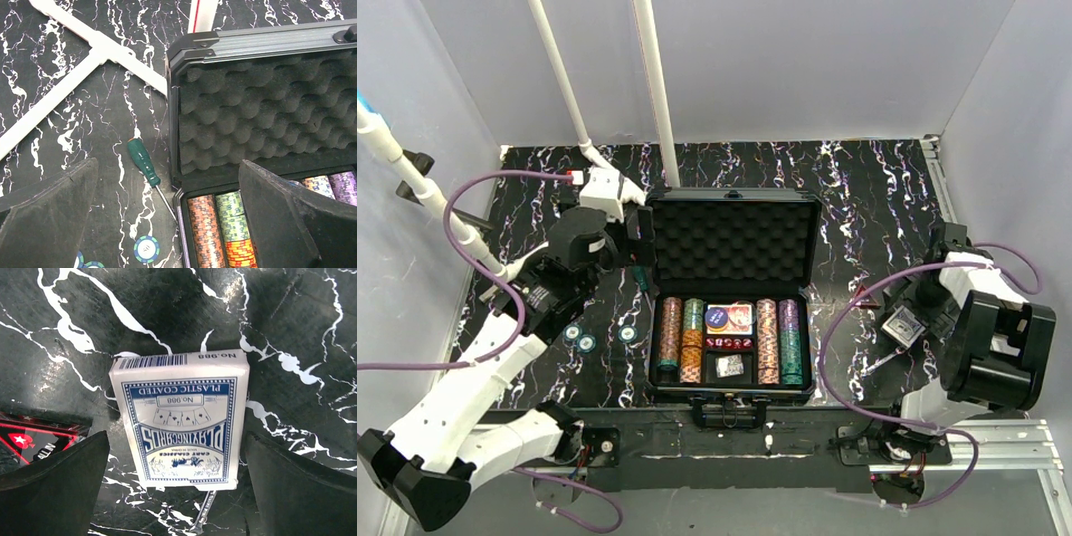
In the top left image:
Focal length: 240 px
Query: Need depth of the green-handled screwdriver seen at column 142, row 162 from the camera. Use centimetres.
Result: approximately 39.5 centimetres
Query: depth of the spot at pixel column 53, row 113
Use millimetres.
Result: approximately 432 millimetres
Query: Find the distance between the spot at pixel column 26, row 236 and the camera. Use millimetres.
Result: approximately 75 millimetres
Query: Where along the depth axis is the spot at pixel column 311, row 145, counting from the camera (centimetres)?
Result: approximately 37.0 centimetres
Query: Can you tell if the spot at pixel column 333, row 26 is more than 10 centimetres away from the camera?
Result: yes
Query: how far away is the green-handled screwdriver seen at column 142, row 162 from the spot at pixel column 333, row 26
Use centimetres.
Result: approximately 30.1 centimetres
